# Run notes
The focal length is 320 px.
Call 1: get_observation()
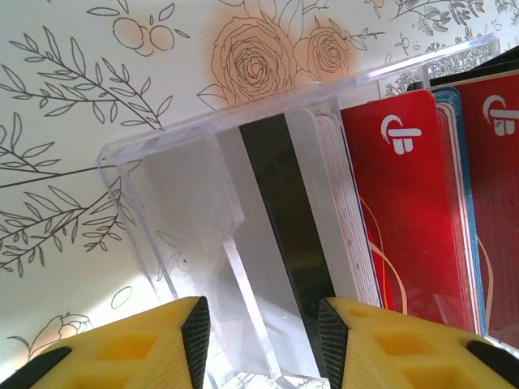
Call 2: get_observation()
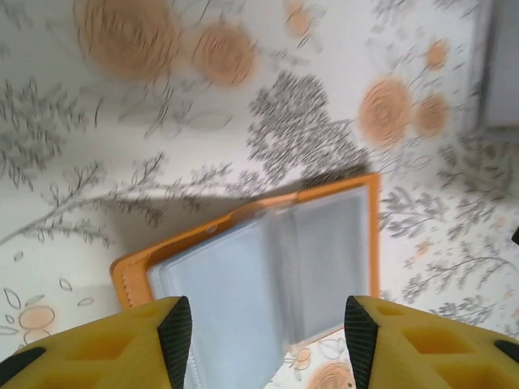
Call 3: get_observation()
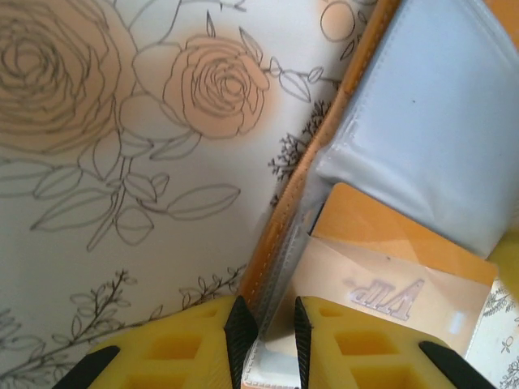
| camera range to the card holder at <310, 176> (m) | 0.098 |
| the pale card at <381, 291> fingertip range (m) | 0.040 |
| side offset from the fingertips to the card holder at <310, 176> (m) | right 0.013 |
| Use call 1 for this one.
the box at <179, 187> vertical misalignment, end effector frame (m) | up 0.031 |
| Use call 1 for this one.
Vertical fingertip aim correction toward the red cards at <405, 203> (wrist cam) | up |
